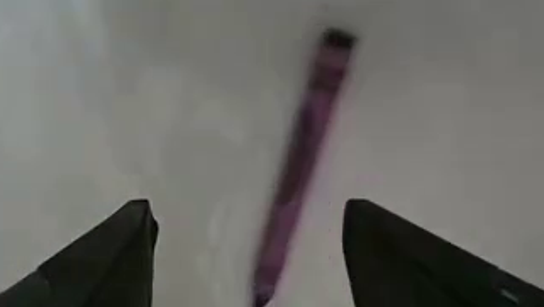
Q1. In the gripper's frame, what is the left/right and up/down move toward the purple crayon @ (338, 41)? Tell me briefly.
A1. Approximately 2.4 cm right and 3.0 cm up.

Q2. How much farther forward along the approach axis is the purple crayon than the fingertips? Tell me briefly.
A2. 3.9 cm forward.

